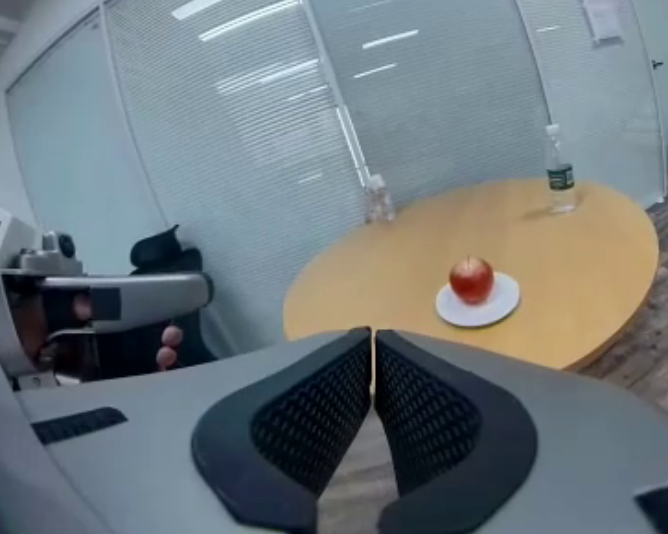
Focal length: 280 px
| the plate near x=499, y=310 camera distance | 42.0 centimeters. |
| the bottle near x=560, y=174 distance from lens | 51.3 centimeters. |
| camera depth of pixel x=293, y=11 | 93.1 centimeters. |
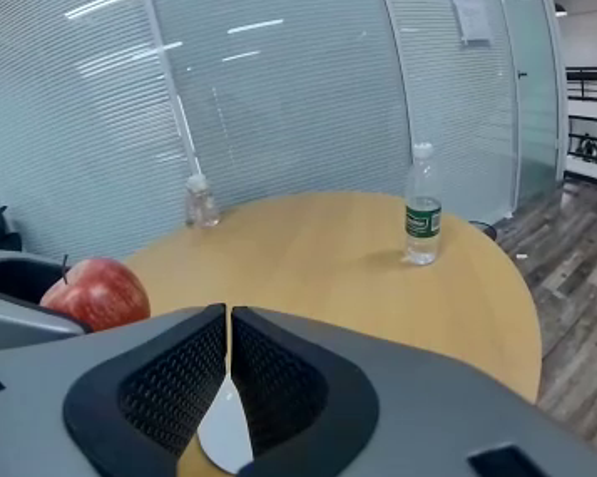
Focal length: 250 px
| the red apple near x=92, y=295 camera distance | 12.1 centimeters. |
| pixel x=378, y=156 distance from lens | 120.9 centimeters. |
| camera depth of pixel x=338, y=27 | 89.0 centimeters. |
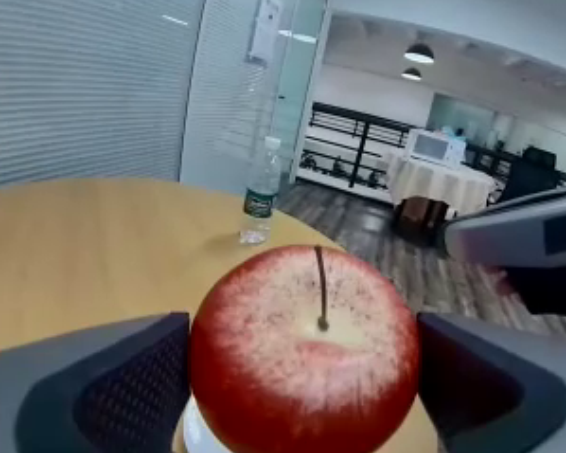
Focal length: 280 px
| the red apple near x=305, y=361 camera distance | 6.6 centimeters. |
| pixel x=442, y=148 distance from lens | 213.5 centimeters. |
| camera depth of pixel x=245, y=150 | 200.7 centimeters. |
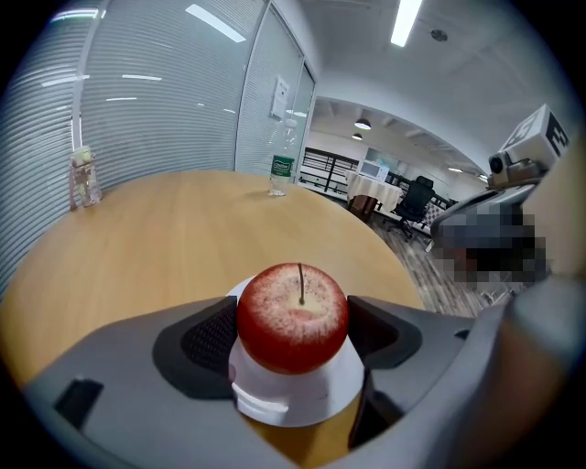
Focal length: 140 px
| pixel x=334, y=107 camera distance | 311.1 centimeters. |
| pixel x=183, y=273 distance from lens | 14.5 centimeters. |
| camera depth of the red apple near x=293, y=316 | 7.8 centimeters. |
